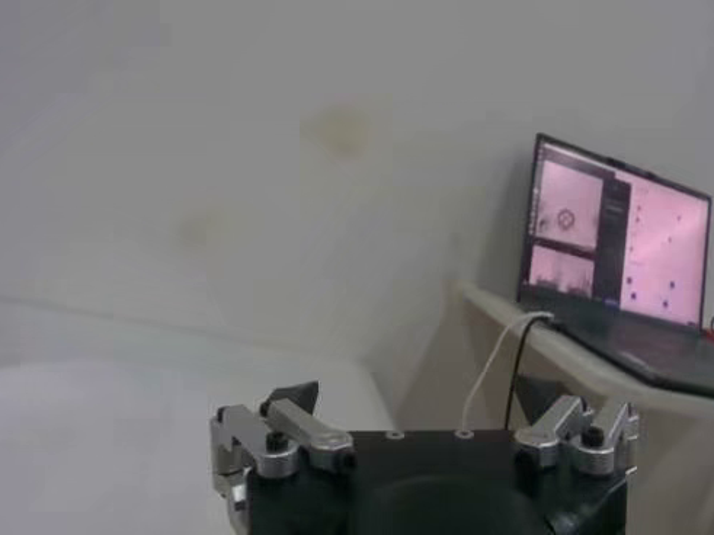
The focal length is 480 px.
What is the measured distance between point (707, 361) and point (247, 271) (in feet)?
1.965

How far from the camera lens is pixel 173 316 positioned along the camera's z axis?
67.2cm

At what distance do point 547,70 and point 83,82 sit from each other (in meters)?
0.627

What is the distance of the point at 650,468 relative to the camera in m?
0.867

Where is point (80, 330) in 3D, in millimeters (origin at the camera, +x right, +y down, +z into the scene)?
(-330, 76, 598)

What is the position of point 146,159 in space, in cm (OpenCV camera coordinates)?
(-26.4, -13.6, 62.8)

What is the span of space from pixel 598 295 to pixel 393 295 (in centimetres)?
30.6

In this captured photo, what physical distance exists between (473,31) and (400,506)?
2.267ft

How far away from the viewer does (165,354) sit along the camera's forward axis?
1.949ft

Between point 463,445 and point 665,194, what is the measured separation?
0.777 metres

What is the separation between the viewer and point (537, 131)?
0.722 m

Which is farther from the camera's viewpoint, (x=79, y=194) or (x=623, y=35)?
(x=623, y=35)

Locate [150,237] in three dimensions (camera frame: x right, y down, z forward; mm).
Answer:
(-267, -38, 646)

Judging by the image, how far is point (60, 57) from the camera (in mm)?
594

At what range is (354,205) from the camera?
2.267ft

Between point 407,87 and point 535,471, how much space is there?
61.4 cm

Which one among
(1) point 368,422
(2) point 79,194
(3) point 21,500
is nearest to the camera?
(3) point 21,500

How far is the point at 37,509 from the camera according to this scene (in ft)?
1.065

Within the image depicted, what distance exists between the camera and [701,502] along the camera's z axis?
0.917m

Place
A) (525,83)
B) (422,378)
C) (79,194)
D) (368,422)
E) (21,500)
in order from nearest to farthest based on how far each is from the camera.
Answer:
(21,500), (368,422), (79,194), (525,83), (422,378)

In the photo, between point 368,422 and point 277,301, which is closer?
point 368,422

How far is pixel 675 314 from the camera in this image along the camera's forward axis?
0.716m
